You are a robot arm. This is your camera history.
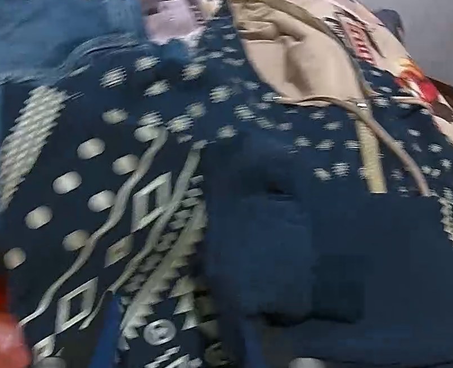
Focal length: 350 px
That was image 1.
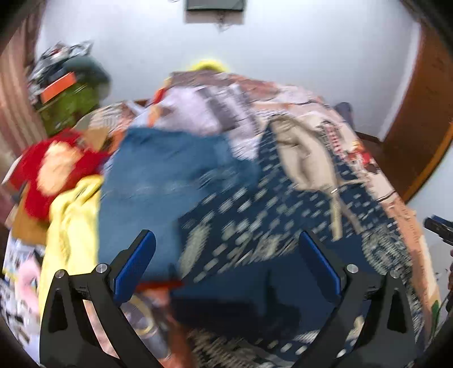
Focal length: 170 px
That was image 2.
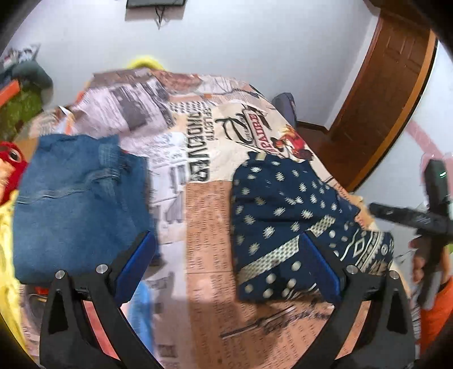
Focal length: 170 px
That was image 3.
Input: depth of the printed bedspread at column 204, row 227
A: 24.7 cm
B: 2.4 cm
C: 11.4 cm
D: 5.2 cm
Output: A
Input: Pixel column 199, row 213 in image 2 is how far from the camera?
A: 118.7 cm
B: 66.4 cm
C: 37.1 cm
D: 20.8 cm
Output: D
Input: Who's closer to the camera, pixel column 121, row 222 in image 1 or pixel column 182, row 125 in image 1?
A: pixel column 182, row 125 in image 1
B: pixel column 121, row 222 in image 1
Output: B
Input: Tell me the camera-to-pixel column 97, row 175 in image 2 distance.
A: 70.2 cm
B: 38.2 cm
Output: B
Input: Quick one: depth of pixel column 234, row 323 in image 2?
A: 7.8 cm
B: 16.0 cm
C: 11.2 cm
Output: B
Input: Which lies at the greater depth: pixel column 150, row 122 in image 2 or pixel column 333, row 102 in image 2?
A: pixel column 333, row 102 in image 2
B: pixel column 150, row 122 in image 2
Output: A
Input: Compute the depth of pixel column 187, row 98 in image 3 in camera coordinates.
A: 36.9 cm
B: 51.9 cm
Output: B
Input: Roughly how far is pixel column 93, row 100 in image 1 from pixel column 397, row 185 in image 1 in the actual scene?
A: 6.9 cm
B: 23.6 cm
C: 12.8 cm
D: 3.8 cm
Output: B
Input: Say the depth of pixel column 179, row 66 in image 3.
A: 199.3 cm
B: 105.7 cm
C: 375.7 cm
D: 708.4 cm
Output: B
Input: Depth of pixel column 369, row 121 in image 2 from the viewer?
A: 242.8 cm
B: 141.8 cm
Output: B
